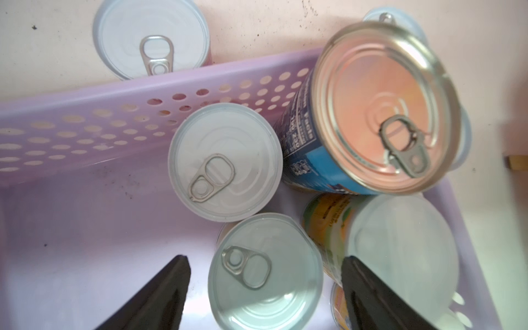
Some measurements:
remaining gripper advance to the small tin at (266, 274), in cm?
1.3

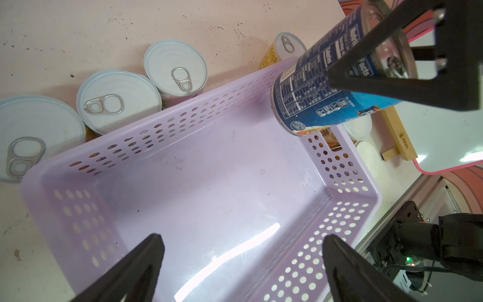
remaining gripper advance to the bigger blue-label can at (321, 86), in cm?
10.3

